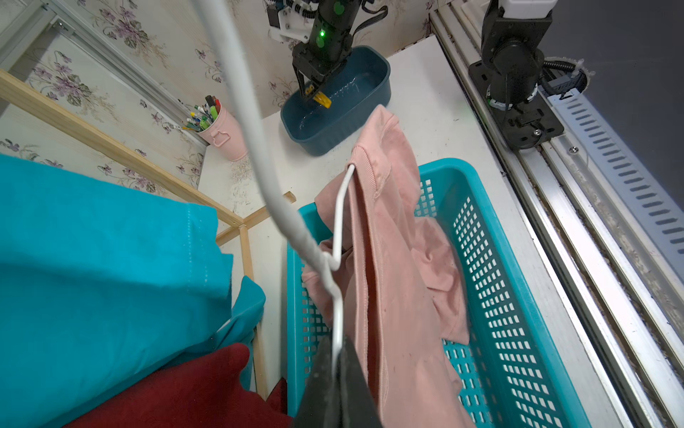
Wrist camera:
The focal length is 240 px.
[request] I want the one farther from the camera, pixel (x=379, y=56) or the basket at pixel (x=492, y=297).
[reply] Pixel (x=379, y=56) is the more distant one.
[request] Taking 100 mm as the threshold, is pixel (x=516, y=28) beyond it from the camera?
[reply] yep
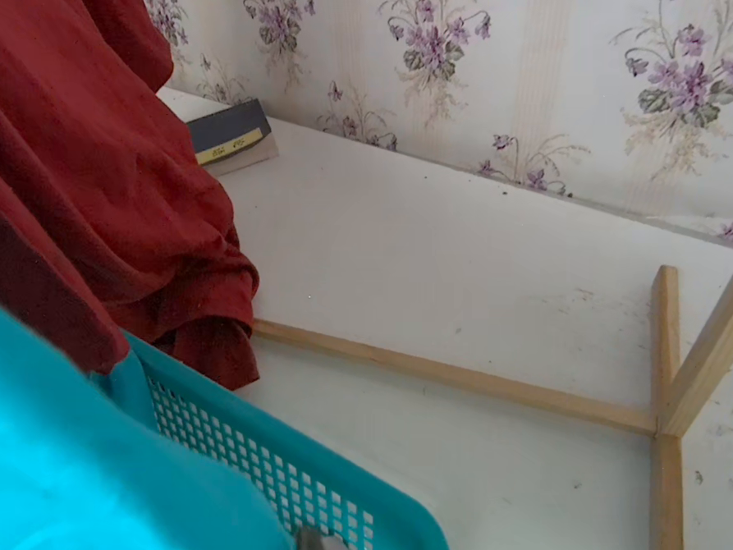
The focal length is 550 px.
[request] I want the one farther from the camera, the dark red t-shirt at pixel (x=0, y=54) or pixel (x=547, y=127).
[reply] Pixel (x=547, y=127) is the more distant one.
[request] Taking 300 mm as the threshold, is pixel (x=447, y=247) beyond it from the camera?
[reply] yep
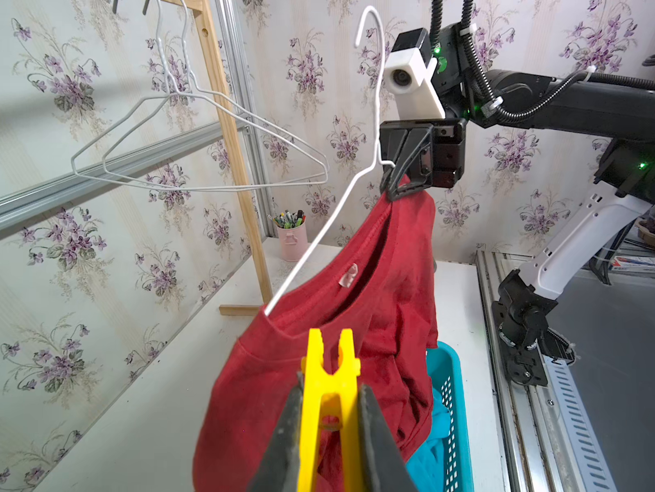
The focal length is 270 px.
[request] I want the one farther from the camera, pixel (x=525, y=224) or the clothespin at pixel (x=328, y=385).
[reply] Pixel (x=525, y=224) is the more distant one.
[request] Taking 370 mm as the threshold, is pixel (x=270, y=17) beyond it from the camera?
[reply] yep
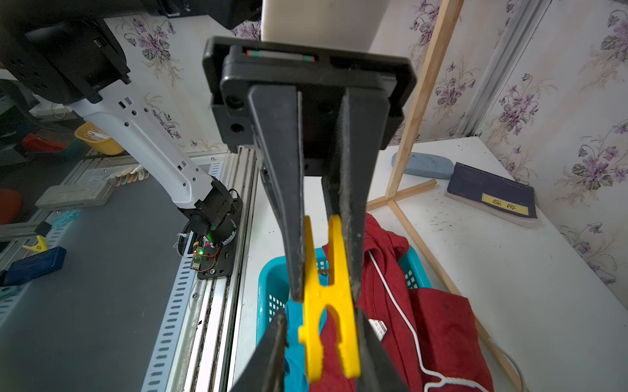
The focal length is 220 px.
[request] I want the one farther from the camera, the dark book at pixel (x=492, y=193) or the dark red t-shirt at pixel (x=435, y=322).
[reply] The dark book is the more distant one.
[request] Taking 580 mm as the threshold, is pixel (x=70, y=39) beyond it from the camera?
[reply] nope
